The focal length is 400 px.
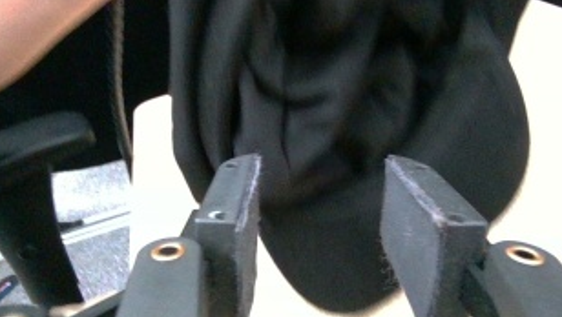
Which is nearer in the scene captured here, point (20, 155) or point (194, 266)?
point (194, 266)

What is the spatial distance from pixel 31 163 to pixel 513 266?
0.489 m

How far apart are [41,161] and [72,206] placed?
1.123 m

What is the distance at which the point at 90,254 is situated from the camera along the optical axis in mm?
1272

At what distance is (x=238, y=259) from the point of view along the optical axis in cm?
7.3

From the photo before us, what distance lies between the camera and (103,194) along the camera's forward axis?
4.783 ft

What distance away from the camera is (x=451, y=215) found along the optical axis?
7.3 centimetres

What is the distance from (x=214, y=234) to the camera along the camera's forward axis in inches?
2.83

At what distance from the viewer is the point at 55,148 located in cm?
45.0

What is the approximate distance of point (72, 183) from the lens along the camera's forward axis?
1.545 meters

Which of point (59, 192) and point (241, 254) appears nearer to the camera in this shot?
point (241, 254)

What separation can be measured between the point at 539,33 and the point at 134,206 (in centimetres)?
49.8

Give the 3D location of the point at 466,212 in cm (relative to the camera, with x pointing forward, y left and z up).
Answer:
(7.4, -3.5, -1.0)

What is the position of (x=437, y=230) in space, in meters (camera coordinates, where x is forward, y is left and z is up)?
(0.073, -0.029, -0.013)

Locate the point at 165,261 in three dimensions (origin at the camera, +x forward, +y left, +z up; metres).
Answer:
(0.065, 0.019, -0.017)

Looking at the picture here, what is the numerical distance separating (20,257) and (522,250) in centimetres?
59.6

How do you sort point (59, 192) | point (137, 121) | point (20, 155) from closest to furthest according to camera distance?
1. point (20, 155)
2. point (137, 121)
3. point (59, 192)

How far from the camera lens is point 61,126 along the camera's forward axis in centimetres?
47.1

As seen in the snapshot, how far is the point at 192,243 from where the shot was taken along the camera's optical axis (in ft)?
0.230

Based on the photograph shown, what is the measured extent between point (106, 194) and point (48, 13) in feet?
4.121

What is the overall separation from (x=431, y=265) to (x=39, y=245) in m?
0.566

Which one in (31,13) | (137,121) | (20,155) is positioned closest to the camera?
(31,13)

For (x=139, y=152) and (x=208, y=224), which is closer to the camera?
(x=208, y=224)
